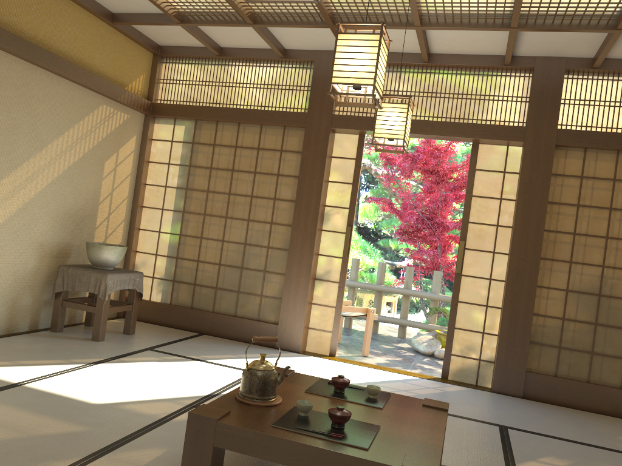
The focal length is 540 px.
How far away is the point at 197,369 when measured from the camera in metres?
4.14

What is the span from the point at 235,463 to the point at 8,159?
315 centimetres

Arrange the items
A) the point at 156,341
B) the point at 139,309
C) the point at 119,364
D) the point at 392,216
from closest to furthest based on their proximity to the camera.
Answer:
the point at 119,364 < the point at 156,341 < the point at 139,309 < the point at 392,216

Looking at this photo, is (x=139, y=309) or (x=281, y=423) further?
(x=139, y=309)

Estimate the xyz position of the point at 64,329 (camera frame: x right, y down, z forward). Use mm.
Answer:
(-2232, 878, 4881)

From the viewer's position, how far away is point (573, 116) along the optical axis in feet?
15.6

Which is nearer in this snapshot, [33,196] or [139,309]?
[33,196]

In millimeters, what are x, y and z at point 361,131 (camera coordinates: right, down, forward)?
(487, -989, 5237)

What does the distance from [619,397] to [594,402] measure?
0.63ft

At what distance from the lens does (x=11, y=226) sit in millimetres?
4385

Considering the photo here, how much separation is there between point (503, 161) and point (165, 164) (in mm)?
3489

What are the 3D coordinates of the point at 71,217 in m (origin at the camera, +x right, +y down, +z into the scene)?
(-2.23, -0.14, 5.02)

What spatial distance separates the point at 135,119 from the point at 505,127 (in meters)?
3.73

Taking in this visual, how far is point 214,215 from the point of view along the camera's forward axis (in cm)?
569

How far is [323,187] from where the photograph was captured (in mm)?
5300

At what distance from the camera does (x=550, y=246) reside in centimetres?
474

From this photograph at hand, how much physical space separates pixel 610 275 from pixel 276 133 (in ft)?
11.0

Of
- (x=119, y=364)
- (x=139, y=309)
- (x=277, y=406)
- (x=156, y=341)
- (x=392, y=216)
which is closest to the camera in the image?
(x=277, y=406)

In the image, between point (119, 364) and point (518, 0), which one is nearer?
point (518, 0)

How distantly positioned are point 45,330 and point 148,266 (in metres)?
1.37

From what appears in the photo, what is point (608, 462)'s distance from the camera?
3.32 m

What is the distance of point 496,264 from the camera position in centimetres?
496

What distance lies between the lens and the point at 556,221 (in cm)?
474
